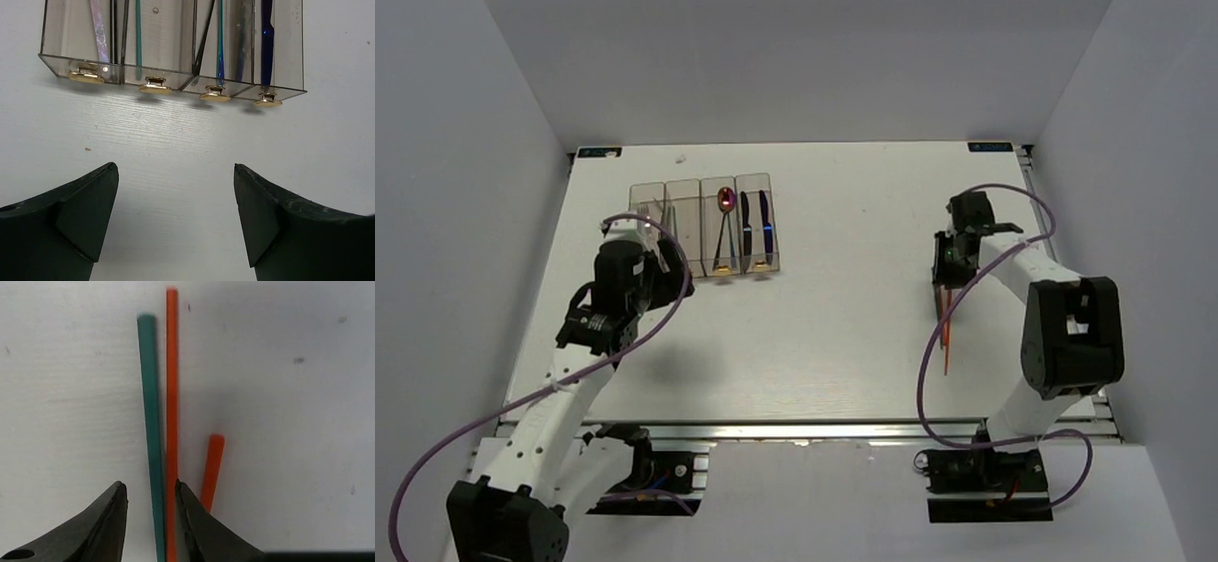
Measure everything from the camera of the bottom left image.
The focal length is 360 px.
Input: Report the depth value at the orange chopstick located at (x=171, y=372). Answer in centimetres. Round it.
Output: 16 cm.
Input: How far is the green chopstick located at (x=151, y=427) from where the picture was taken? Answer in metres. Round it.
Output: 0.17 m.
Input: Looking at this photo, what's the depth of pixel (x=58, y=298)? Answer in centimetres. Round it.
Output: 15 cm.
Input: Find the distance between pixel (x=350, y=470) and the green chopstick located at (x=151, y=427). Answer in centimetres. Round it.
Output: 10 cm.
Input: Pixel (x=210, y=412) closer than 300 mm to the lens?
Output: Yes.
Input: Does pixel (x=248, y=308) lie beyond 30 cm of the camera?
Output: No.
